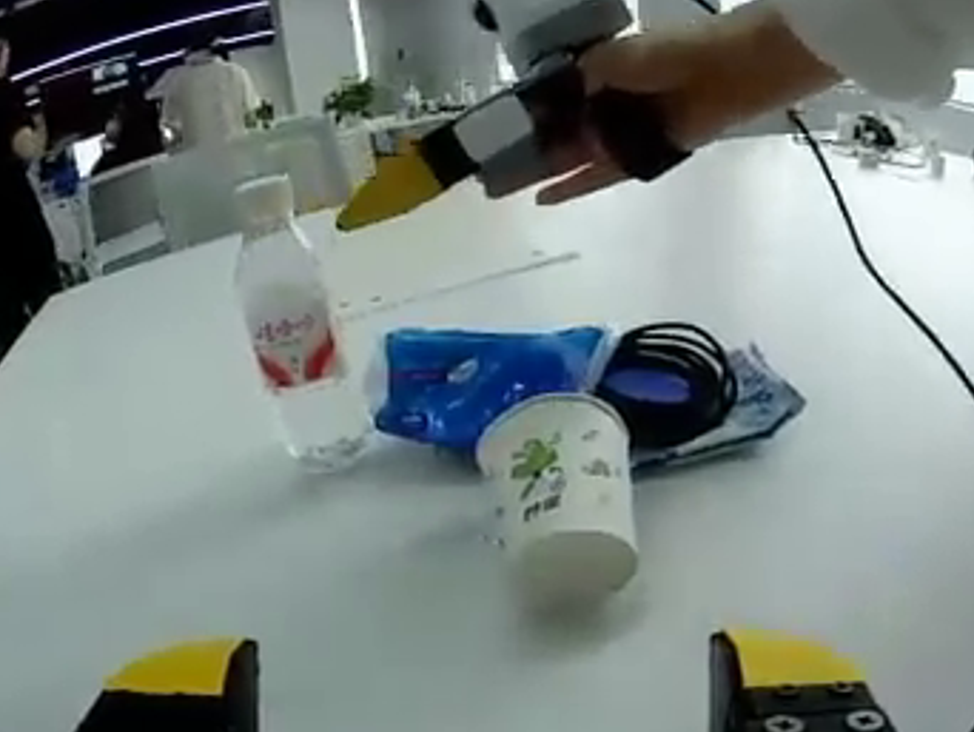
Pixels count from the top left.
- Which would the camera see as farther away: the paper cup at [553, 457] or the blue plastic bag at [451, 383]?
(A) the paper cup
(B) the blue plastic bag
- (B) the blue plastic bag
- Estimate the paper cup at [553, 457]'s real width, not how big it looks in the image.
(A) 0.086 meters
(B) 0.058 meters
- (B) 0.058 meters
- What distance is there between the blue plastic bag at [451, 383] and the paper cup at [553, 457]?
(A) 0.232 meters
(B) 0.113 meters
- (B) 0.113 meters
